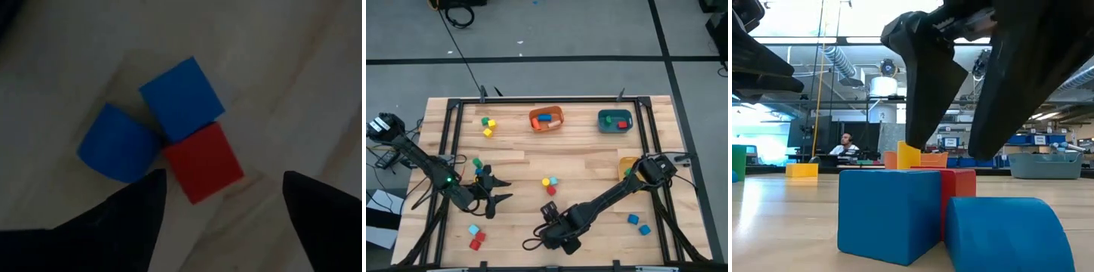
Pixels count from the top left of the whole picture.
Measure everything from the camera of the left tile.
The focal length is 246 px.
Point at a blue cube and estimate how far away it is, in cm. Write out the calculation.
Location: (182, 98)
Edges: (165, 72), (199, 129)
Apparent span = √((199 − 165)² + (129 − 72)²) = 66 px
Real span ≈ 3.2 cm
Depth = focal length × real span ÷ apparent span = 246 × 3.2 ÷ 66 = 11.9 cm
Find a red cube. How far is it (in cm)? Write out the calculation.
Location: (204, 160)
Edges: (175, 178), (231, 149)
Apparent span = √((231 − 175)² + (178 − 149)²) = 63 px
Real span ≈ 3.1 cm
Depth = focal length × real span ÷ apparent span = 246 × 3.1 ÷ 63 = 12.1 cm
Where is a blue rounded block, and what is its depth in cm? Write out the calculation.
Location: (118, 143)
Edges: (89, 128), (149, 166)
Apparent span = √((149 − 89)² + (166 − 128)²) = 71 px
Real span ≈ 3.7 cm
Depth = focal length × real span ÷ apparent span = 246 × 3.7 ÷ 71 = 12.8 cm
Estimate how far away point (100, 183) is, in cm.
14.4
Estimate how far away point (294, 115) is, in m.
0.157
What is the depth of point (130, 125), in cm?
12.2
